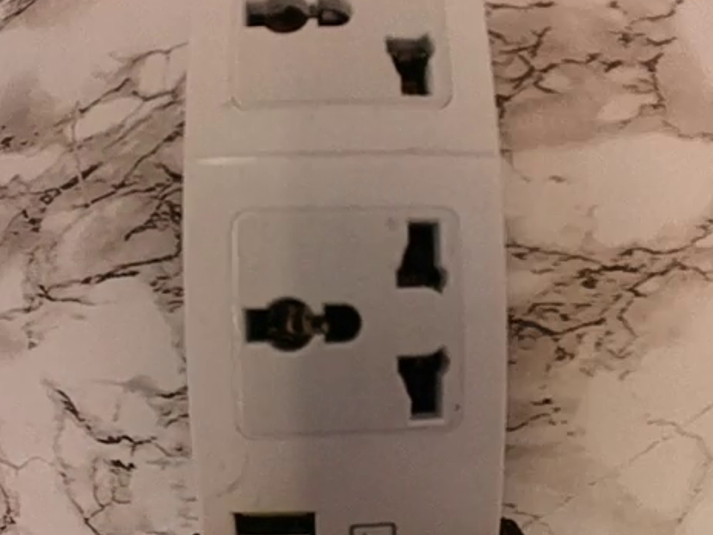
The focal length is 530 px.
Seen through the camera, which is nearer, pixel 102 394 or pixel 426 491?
pixel 426 491

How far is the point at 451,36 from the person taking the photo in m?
0.081

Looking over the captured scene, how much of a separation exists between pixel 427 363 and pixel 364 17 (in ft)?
0.183

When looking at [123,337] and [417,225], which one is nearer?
[417,225]

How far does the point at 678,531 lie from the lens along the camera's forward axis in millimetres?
101

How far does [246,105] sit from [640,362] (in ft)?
0.314

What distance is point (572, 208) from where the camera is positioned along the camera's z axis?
0.360 feet

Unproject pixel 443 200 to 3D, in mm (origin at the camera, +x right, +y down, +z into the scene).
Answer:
(13, -10, 79)

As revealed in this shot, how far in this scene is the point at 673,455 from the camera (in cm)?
10.3

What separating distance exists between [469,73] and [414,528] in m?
0.073

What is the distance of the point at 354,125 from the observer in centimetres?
7.9

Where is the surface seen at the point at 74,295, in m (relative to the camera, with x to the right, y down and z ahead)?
(-0.072, 0.007, 0.122)

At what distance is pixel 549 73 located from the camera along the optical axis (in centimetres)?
11.2

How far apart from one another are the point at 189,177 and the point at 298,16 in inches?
1.27

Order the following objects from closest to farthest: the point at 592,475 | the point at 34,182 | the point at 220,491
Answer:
the point at 220,491 → the point at 592,475 → the point at 34,182

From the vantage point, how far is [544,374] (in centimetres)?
10.8

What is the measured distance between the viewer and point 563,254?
0.359 ft

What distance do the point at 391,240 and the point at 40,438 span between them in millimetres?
112

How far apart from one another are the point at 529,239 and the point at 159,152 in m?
0.089

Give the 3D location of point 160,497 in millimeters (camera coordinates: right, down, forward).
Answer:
(-48, 56, 116)

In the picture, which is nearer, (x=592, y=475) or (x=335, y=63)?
(x=335, y=63)

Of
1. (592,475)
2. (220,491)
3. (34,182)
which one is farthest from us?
(34,182)

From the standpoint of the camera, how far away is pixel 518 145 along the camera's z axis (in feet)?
0.368
